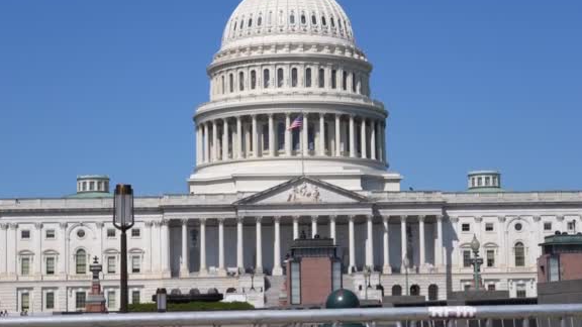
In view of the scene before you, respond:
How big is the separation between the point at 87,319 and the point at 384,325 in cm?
628

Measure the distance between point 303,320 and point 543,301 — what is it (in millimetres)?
35935

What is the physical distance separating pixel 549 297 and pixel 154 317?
3743cm

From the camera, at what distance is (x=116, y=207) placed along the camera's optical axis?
1413 inches

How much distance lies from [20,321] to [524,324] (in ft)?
29.0

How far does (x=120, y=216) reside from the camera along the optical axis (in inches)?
1398

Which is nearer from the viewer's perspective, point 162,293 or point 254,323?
point 254,323

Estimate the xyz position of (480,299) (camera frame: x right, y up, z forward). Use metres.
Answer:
(10.83, -7.77, 76.30)

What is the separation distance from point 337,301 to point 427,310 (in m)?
8.05

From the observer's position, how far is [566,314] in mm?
23175

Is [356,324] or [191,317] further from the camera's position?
[356,324]

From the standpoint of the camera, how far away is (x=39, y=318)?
22647 mm

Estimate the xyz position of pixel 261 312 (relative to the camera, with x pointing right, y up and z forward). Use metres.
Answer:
(-0.51, -2.55, 22.81)

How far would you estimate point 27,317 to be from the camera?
23.1 meters

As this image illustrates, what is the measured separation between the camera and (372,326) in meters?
23.9

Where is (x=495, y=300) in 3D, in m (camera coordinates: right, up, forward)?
(10.81, -7.24, 70.54)

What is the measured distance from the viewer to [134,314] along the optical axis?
22652 millimetres

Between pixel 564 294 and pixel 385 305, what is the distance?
66.7ft

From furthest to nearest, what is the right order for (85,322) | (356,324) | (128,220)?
1. (128,220)
2. (356,324)
3. (85,322)

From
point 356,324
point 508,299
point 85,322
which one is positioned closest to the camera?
point 85,322

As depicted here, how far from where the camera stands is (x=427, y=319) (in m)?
23.8

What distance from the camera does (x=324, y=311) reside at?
2329 centimetres

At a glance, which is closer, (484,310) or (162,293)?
(484,310)
